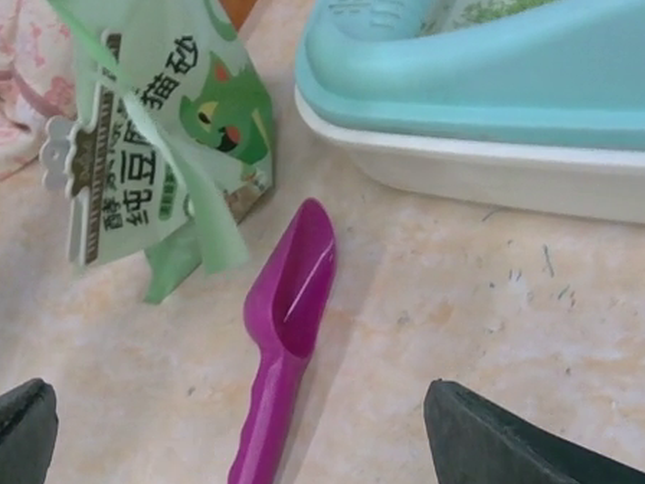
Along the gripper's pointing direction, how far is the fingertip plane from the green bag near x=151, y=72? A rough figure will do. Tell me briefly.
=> Estimated 28 centimeters.
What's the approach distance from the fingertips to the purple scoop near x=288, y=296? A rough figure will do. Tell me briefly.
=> 21 centimeters forward.
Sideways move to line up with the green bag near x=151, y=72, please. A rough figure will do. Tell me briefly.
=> Looks like 6 centimeters left.
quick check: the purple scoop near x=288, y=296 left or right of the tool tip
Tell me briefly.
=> I'd say right.
